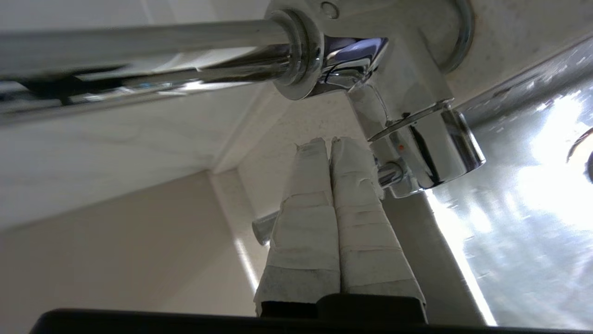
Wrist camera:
the point at <410, 245> depth	0.444 m.
